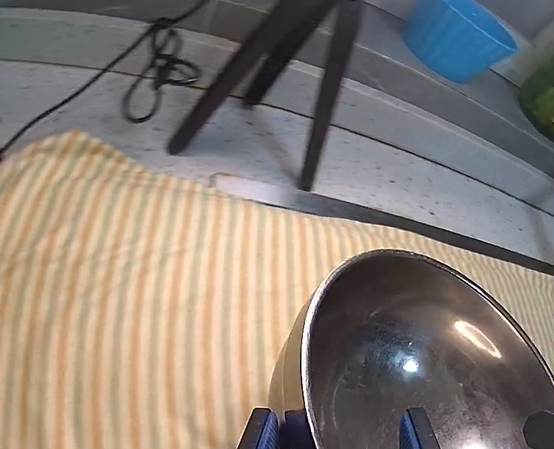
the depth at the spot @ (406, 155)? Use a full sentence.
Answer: The depth of the spot @ (406, 155) is 42.4 cm.
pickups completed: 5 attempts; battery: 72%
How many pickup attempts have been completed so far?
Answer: 5 attempts
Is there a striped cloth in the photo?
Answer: Yes, a striped cloth is spread out beneath the metal bowl.
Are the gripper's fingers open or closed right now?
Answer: They are open.
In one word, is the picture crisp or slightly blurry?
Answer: Blurry
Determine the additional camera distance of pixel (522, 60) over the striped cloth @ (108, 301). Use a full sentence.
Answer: Along the viewing axis, pixel (522, 60) lies beyond the striped cloth @ (108, 301) by 25.8 cm.
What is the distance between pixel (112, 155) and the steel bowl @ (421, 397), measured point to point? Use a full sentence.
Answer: Measured in 3D, the distance from pixel (112, 155) to the steel bowl @ (421, 397) is 22.7 cm.
